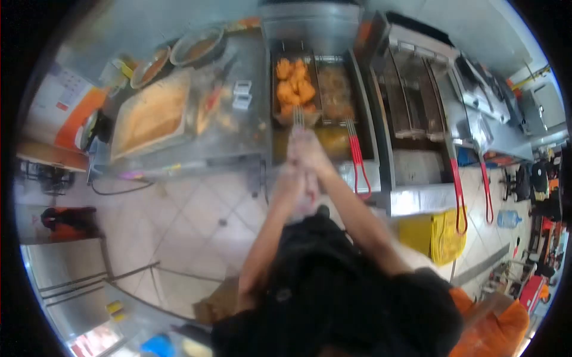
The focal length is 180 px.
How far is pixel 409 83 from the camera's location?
607 millimetres

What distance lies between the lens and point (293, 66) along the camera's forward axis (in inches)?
23.76

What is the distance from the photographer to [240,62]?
69.9 centimetres

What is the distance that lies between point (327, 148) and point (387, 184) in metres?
0.256

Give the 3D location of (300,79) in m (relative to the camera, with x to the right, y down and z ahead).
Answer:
(0.017, -0.388, 0.589)

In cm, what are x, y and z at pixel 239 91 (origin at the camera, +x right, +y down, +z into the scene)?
(-23.5, -39.6, 67.4)

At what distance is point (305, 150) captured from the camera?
0.399 meters

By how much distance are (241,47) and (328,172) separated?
34.29 inches

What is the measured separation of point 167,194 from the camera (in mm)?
1483

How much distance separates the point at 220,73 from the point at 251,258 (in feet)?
2.649

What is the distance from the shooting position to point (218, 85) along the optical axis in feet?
2.256

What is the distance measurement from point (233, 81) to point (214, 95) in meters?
0.107

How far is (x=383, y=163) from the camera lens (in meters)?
0.607

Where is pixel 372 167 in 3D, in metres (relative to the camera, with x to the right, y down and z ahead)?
(0.274, -0.064, 0.613)

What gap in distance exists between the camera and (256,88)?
2.188 feet

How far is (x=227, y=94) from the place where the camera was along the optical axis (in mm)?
679
